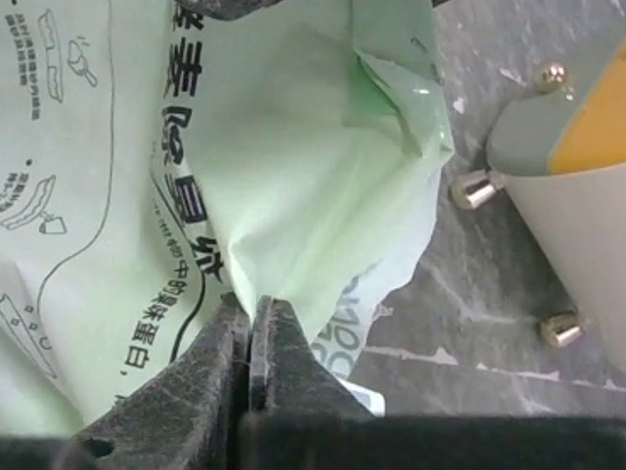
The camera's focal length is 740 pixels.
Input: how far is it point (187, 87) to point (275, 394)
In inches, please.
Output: About 3.1 in apart.
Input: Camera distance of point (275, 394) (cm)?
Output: Estimated at 9.3 cm.
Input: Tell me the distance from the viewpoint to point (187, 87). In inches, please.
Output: Approximately 5.9 in.
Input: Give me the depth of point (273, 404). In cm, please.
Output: 8.9 cm, roughly.
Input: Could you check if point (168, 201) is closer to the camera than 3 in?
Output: No.
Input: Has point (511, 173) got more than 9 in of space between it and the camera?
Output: Yes.
